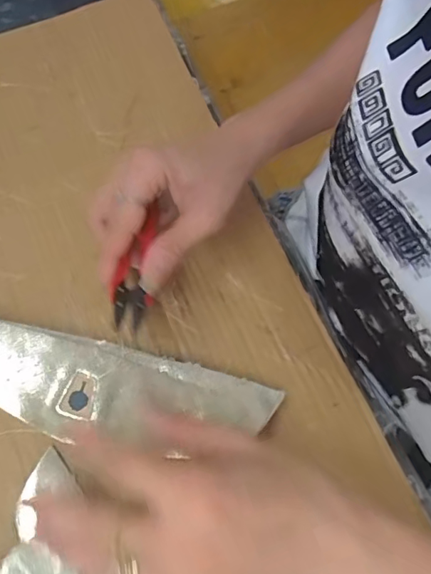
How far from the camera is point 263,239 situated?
378 millimetres

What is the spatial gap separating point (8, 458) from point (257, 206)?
247mm

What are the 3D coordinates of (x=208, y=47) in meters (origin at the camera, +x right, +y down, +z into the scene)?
(-0.028, -0.703, 1.402)

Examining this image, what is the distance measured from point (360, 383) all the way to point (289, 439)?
64 mm

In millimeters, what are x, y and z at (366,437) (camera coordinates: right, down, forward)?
(92, 94, 342)

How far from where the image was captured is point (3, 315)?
33.0 cm

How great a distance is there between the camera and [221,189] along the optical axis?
306 millimetres

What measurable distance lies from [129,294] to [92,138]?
16.1 cm

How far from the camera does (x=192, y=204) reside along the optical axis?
0.986 ft

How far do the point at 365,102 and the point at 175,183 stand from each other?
0.360 ft

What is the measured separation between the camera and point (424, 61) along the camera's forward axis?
23.0 cm

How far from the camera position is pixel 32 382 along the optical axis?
295 mm

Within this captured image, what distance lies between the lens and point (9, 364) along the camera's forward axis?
29.5 cm

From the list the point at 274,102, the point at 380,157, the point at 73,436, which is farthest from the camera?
the point at 274,102

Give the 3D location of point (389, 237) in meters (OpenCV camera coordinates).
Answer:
(0.083, -0.026, 0.259)

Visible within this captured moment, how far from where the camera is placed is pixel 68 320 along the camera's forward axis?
336mm

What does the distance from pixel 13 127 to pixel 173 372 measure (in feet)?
0.774

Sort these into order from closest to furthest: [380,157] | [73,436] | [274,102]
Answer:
[380,157] < [73,436] < [274,102]

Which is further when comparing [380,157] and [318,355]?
[318,355]

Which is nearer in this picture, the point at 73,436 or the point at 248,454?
the point at 248,454

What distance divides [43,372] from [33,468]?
0.192 ft

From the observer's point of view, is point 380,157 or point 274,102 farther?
point 274,102

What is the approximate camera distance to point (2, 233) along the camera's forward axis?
1.130 feet
